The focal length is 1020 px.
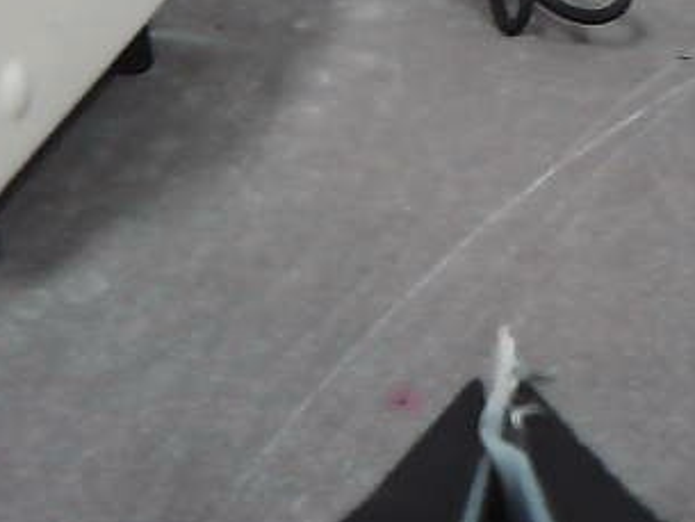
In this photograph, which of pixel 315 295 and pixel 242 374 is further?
pixel 315 295

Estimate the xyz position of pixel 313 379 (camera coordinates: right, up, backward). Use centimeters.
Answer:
(-0.9, -3.4, -30.3)

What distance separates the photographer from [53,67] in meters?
0.36

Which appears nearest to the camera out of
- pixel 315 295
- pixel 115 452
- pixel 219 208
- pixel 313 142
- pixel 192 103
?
pixel 115 452

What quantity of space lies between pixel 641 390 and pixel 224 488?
11.8cm

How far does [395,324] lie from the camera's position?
0.32 meters

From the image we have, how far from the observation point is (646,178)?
381mm

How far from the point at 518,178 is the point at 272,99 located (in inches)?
4.69

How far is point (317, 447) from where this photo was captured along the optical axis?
11.12 inches

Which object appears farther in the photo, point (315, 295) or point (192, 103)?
point (192, 103)

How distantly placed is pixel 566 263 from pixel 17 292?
175 mm

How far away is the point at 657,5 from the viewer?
0.51 meters

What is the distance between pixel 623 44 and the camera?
47.8 cm

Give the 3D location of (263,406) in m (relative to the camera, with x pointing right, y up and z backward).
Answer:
(-0.023, -0.040, -0.296)

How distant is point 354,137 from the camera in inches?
16.30

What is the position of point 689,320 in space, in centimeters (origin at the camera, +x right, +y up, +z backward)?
(10.7, -1.9, -31.4)

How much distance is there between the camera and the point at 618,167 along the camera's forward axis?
1.272 ft

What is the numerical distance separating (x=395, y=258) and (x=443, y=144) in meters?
0.08

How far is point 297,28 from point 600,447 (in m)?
0.29

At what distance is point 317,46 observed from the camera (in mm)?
485

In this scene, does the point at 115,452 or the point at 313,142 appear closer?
the point at 115,452

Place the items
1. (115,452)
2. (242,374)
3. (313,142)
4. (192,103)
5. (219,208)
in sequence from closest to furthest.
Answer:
(115,452) < (242,374) < (219,208) < (313,142) < (192,103)

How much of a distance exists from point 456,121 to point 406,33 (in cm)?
9.2
